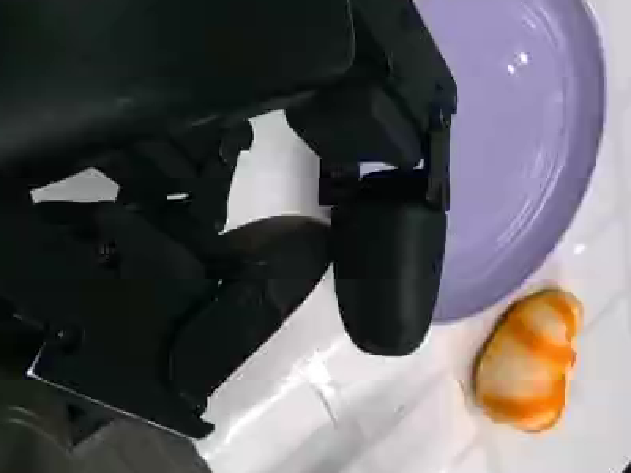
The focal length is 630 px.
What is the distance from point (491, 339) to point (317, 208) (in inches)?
7.16

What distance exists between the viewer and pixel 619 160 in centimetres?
43.1

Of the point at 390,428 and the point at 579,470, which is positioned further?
the point at 579,470

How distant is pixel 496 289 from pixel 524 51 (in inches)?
5.38

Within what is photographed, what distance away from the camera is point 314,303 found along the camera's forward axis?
1.067 feet

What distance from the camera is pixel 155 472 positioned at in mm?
979

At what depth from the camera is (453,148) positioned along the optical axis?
331 millimetres

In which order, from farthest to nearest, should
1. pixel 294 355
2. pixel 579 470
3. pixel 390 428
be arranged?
pixel 579 470, pixel 390 428, pixel 294 355

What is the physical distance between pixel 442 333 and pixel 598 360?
210mm

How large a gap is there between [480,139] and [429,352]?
13.7 centimetres

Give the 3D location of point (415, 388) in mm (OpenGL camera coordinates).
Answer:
(64, -97, -393)

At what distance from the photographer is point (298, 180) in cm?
29.2

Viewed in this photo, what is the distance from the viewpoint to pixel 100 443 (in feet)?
2.99

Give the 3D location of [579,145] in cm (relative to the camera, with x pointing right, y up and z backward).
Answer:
(15.8, 5.5, -36.0)

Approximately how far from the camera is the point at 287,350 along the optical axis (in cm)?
32.5

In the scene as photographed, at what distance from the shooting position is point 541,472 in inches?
20.68

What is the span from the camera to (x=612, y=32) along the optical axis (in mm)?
380

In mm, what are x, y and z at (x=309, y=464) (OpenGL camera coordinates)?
(-3, -133, -363)

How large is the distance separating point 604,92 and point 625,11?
7.7 cm

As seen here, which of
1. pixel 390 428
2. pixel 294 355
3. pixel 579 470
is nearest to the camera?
pixel 294 355

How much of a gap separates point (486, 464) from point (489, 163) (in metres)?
0.25
